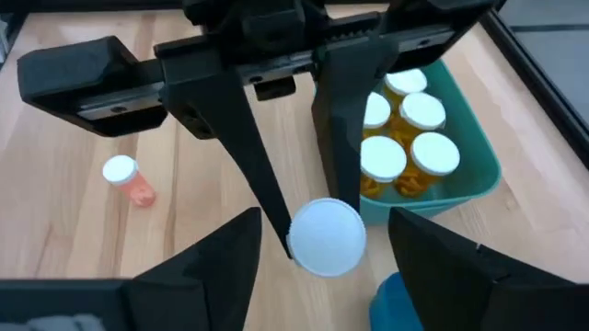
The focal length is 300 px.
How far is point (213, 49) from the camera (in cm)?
11.2
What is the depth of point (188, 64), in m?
0.108
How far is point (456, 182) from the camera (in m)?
0.302
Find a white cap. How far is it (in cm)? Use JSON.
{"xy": [327, 237], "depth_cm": 10.0}
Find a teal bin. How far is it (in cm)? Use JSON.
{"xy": [465, 152], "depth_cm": 29.2}
